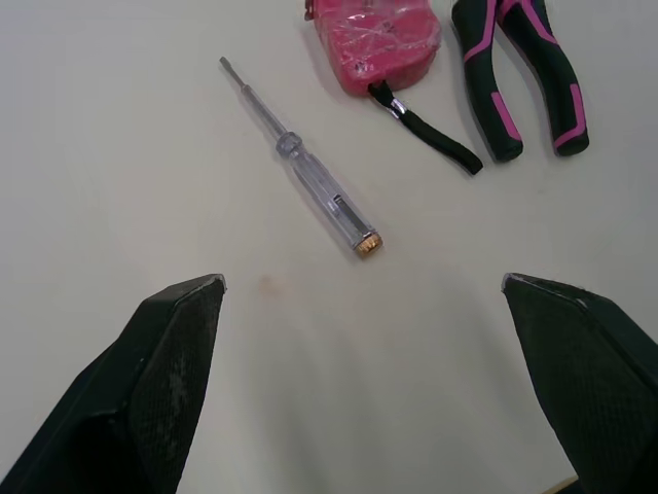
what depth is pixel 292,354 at It's roughly 174 millimeters from the lens.
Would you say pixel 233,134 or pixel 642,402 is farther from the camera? Pixel 233,134 is more distant.
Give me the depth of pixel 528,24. About 206 millimeters.
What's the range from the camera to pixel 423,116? About 210 millimeters from the camera.
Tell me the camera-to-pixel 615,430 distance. Estimated at 63 millimeters.
